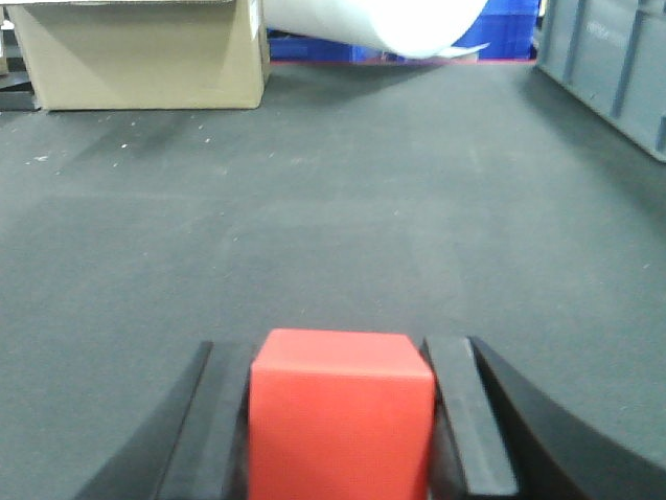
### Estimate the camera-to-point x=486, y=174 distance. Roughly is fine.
759 mm

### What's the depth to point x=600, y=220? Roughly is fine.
644 mm

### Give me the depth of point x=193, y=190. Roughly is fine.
751 mm

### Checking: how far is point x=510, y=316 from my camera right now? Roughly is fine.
505 mm

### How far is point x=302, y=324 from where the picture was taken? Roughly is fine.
507 mm

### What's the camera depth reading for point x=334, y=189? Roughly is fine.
737 mm

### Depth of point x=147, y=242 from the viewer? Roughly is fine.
641 mm

